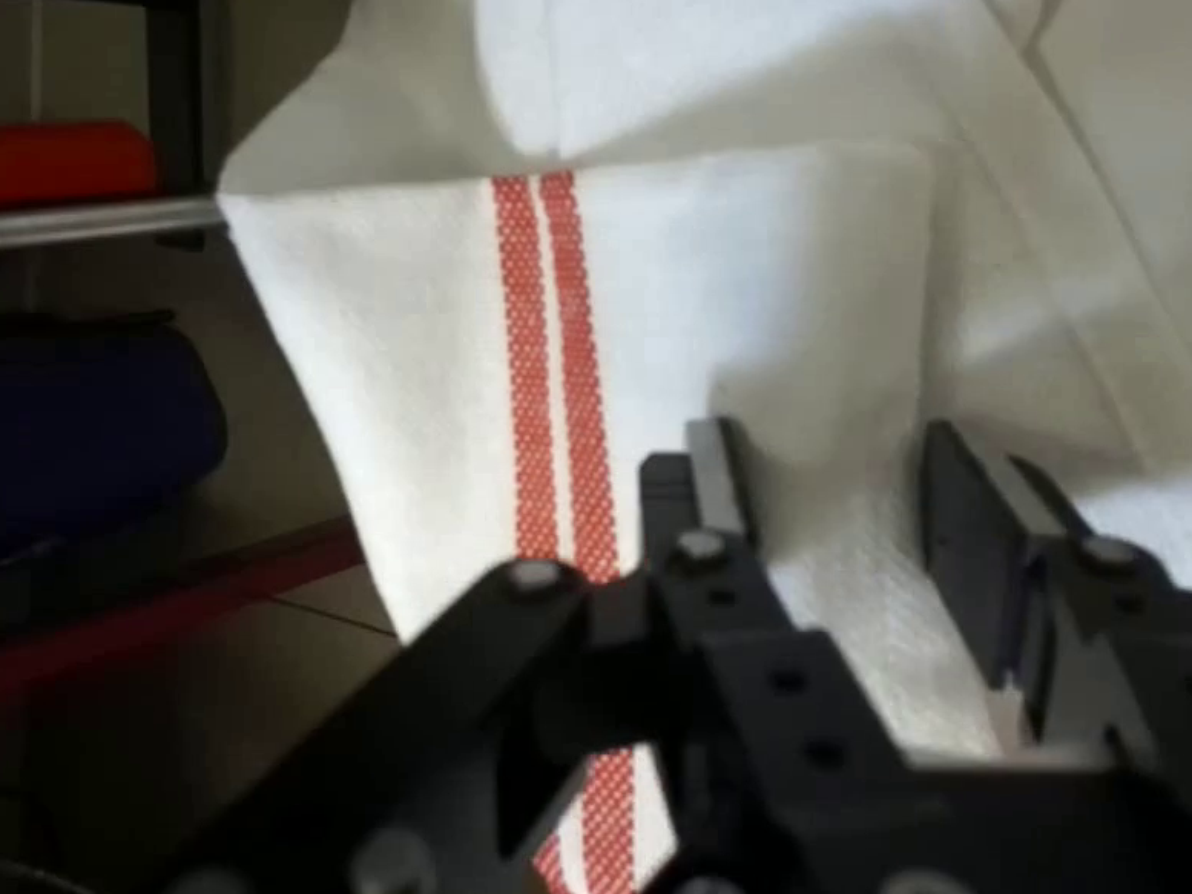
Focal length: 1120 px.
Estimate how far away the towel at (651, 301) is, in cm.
18.0
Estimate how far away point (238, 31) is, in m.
1.390
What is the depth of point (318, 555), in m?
1.176
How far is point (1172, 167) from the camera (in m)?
0.151
